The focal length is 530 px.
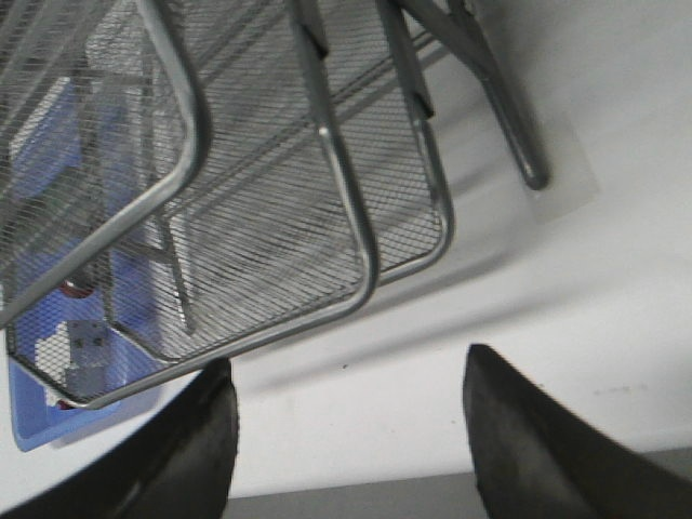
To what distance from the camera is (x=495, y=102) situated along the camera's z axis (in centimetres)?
24.7

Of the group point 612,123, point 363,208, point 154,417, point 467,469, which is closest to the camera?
point 154,417

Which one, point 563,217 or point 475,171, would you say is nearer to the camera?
point 563,217

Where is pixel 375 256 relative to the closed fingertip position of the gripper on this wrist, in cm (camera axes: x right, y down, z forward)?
(0.7, -2.9, 4.4)

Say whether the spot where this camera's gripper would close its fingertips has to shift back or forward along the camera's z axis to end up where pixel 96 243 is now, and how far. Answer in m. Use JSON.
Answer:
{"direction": "forward", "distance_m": 0.057}

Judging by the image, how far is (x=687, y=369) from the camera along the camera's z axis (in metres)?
0.20

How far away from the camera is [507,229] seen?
0.818ft

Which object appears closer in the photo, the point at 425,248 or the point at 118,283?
the point at 425,248

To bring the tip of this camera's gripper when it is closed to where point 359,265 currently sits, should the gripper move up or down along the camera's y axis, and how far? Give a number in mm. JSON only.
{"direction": "up", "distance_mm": 26}

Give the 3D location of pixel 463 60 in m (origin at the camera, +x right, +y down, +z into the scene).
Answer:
(0.054, -0.084, 0.240)

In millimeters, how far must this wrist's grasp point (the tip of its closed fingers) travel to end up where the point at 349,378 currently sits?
193

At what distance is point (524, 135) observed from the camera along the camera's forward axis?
0.24m

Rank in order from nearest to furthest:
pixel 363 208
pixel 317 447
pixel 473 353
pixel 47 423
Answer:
pixel 473 353 < pixel 363 208 < pixel 317 447 < pixel 47 423

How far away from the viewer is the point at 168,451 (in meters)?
0.08

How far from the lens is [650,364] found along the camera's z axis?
0.21 metres

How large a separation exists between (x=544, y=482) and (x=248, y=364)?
0.32m

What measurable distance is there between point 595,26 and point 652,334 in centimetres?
13.2

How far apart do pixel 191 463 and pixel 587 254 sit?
0.629 feet

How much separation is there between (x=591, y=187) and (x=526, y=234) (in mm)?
34

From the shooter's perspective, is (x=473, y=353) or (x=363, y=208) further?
(x=363, y=208)

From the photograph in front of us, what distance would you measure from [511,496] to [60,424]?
1.693ft

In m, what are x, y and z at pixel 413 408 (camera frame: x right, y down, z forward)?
(0.037, 0.083, 0.275)

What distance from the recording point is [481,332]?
254mm

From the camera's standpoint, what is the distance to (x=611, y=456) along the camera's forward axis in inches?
2.80

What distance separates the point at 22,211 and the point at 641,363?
286 mm

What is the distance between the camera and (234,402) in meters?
0.11

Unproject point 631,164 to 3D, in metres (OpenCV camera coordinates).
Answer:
(0.117, -0.033, 0.217)
